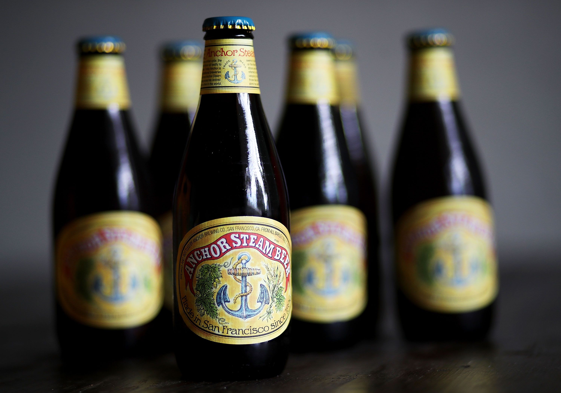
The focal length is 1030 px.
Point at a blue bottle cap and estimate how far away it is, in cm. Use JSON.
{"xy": [228, 23], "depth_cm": 61.5}
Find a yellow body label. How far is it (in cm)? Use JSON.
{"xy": [235, 280], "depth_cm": 60.6}
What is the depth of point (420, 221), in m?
0.73
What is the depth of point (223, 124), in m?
0.63
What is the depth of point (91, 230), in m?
0.70
